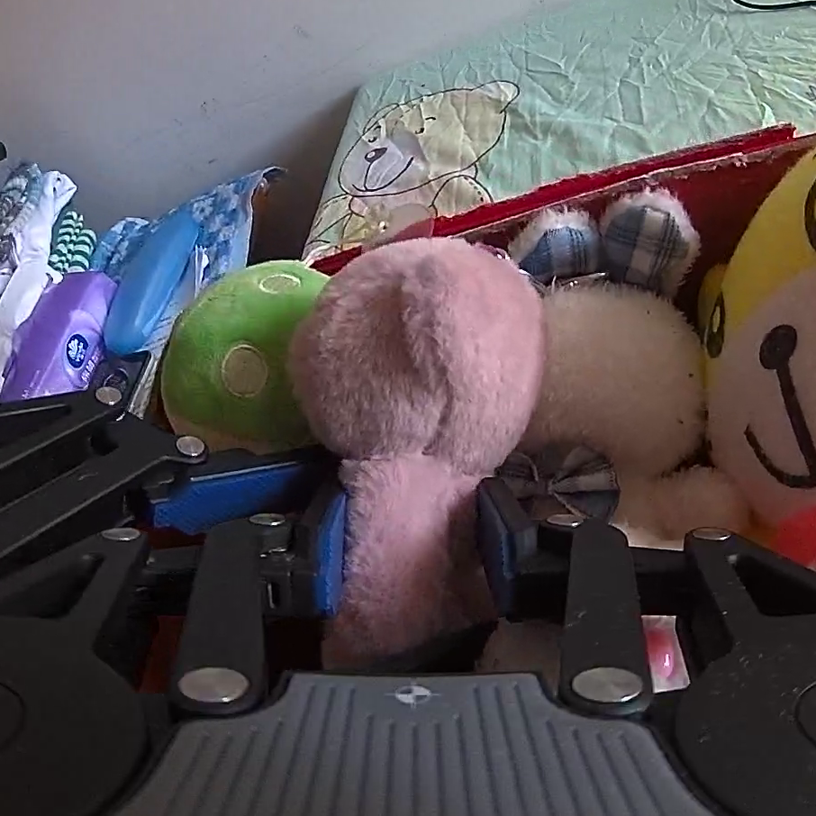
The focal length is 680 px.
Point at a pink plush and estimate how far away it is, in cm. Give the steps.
Location: (416, 360)
Edge pixels: (403, 241), (450, 628)
Span in the image = √((450 - 403)² + (628 - 241)²) = 390 px
Physical span ≈ 7.6 cm
Depth = focal length × physical span / span in the image = 680 × 7.6 / 390 = 13.3 cm
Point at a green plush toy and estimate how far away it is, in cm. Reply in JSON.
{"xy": [226, 393], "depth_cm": 18.1}
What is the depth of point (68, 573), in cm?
7.5
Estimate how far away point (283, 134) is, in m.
0.687
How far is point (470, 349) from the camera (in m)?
0.121
